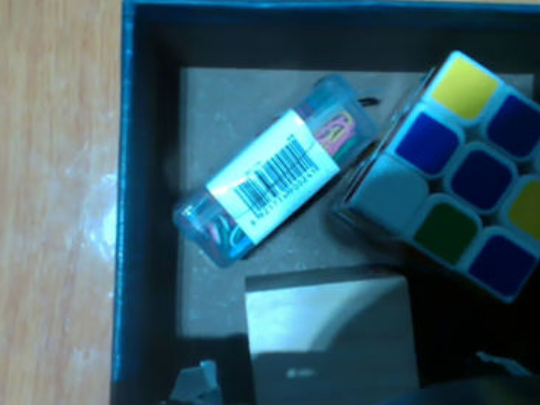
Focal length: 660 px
The width across the block located at (x=482, y=173) works out to 0.02 m.
The width across the small barcode tag located at (x=282, y=168) works out to 0.03 m.
Along the camera's viewing axis, the block located at (x=482, y=173) is 0.20 m out.
The small barcode tag located at (x=282, y=168) is at a depth of 0.20 m.
